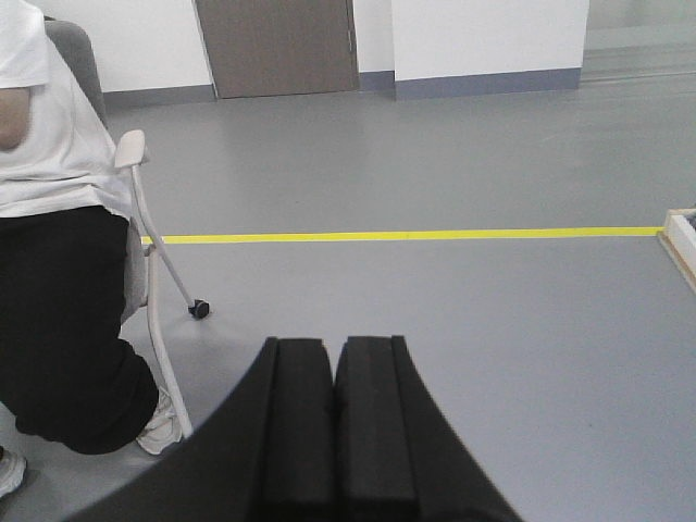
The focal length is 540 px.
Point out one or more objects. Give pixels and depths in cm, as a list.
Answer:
- seated person [54,273]: 88.0 cm
- wheeled chair [153,289]: 111.9 cm

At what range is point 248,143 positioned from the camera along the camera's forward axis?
2.754m

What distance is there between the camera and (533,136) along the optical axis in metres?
2.391

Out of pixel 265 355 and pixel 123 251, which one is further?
pixel 123 251

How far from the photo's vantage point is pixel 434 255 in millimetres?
1703

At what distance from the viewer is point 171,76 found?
3.435m

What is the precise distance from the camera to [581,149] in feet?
7.266

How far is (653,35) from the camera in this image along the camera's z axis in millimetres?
2774

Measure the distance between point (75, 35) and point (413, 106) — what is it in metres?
2.033

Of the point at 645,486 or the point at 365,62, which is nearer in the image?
the point at 645,486

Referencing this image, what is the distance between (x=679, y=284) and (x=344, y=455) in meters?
1.643

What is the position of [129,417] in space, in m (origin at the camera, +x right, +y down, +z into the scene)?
(-0.368, 0.325, 0.969)

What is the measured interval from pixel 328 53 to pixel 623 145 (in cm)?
172.8

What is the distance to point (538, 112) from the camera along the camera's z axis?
8.572 ft

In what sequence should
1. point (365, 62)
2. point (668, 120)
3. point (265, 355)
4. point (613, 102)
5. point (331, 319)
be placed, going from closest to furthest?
point (265, 355)
point (331, 319)
point (668, 120)
point (613, 102)
point (365, 62)

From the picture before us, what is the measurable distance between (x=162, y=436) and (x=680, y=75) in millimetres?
2963

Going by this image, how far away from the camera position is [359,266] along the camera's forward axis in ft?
5.576

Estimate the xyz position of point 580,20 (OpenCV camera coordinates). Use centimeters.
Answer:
(120.4, -106.3, 268.2)
